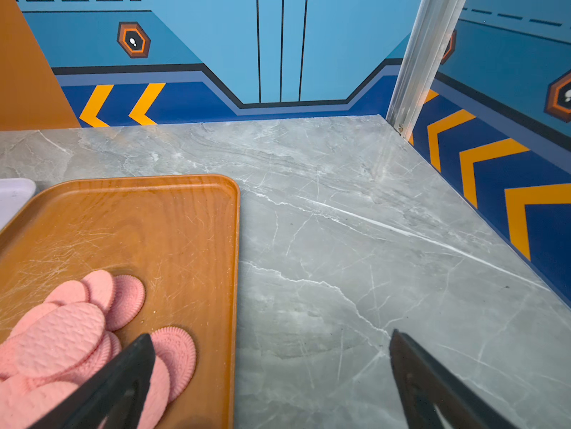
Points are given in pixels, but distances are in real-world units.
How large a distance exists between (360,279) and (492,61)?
323mm

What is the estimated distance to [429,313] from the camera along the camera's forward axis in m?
0.195

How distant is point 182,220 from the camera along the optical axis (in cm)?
24.4

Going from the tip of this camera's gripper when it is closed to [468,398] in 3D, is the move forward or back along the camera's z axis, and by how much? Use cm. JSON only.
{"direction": "back", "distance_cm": 3.0}

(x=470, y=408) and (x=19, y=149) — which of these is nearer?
(x=470, y=408)

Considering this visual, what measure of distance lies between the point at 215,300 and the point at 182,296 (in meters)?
0.027

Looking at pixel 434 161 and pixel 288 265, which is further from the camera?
pixel 434 161

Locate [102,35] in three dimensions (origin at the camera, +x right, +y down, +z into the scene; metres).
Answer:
(-0.269, -0.245, 0.332)

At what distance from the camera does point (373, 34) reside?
392mm

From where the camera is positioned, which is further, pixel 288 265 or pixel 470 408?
pixel 288 265

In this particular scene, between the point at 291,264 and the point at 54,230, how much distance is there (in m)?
0.236

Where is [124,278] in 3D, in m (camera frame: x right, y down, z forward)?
(-0.135, 0.049, 0.193)

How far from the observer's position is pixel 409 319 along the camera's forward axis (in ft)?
0.626

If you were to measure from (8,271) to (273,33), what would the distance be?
1.365 ft

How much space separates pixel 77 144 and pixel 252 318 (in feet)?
1.221

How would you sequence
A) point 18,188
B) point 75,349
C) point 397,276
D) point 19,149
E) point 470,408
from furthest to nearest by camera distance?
point 19,149 → point 18,188 → point 397,276 → point 75,349 → point 470,408

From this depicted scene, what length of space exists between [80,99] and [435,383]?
54.2 centimetres

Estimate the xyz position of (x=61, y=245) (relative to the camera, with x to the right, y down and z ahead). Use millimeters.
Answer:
(-212, 27, 215)

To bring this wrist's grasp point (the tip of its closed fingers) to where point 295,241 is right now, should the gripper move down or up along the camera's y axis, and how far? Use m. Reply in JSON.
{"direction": "up", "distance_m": 0.025}

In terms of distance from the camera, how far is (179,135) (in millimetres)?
372

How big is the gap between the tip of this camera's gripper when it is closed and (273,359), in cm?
8.1

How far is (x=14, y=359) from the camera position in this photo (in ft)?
0.433

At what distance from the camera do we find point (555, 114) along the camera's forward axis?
259 mm

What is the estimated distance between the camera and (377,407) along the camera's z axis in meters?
0.152

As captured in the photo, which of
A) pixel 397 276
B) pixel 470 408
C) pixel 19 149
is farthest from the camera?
pixel 19 149

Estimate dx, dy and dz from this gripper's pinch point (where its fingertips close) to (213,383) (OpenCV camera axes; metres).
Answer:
(-0.041, 0.050, 0.055)

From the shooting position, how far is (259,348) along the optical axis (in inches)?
6.66
